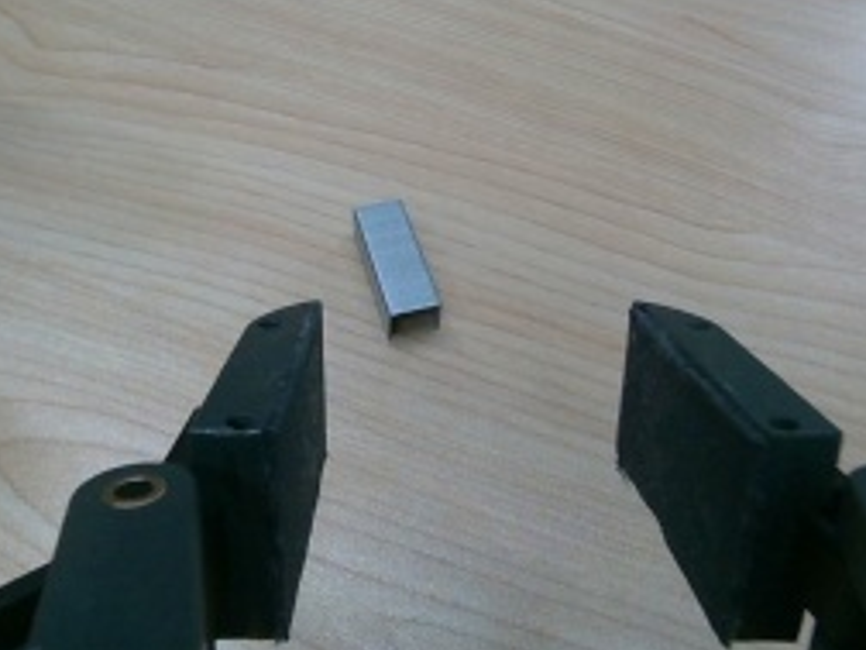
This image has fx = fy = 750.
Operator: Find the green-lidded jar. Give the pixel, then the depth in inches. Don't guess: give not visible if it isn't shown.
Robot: not visible
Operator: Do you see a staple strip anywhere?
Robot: yes
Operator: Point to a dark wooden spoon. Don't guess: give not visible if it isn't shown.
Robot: not visible
